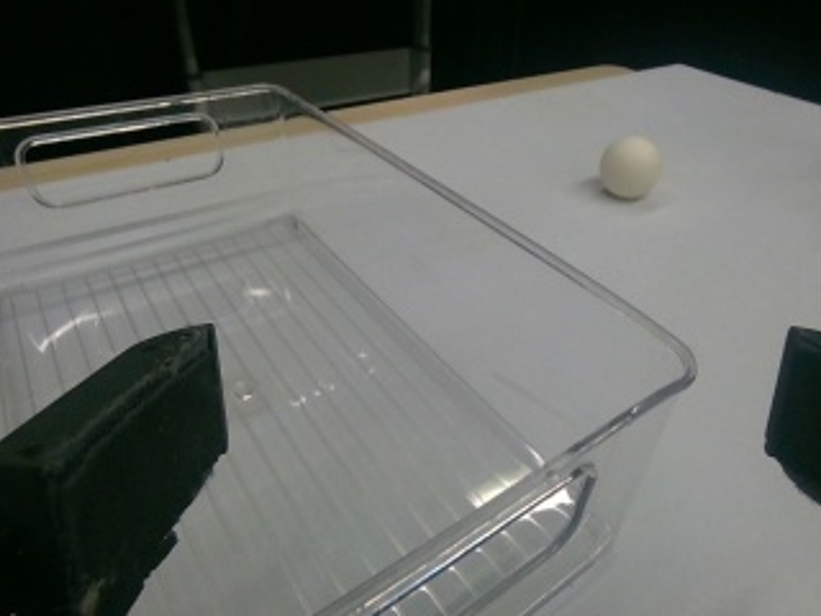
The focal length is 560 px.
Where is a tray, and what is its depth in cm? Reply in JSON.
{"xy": [445, 373], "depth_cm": 24.3}
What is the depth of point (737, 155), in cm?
47.6
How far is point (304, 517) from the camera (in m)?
0.186
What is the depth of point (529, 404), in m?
0.216
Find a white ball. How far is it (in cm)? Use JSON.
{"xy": [629, 160], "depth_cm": 36.3}
